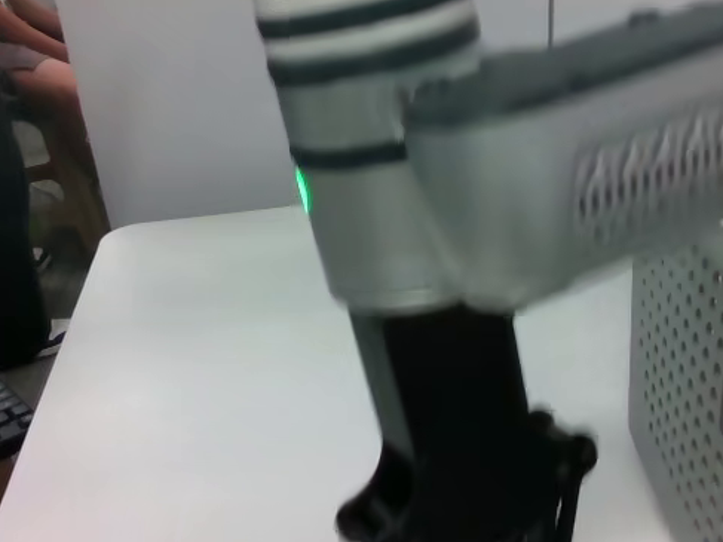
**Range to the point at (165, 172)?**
It's about 77.2 centimetres away.

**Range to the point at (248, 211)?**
It's about 78.8 centimetres away.

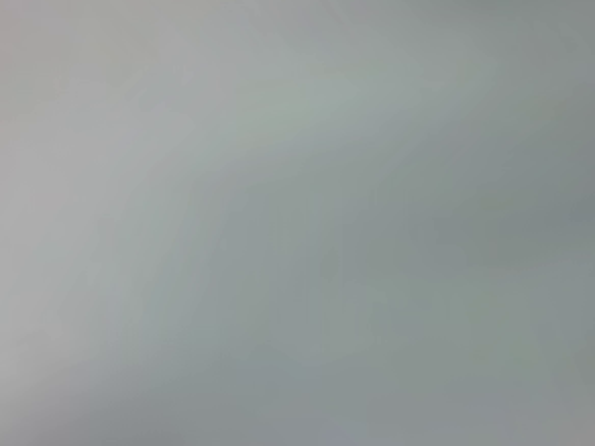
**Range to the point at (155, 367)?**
It's about 27.6 centimetres away.

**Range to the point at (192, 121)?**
It's about 32.3 centimetres away.

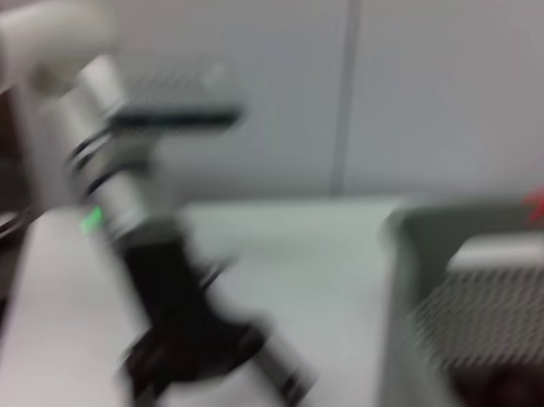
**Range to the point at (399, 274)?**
It's about 37.5 centimetres away.

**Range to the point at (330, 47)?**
It's about 70.7 centimetres away.

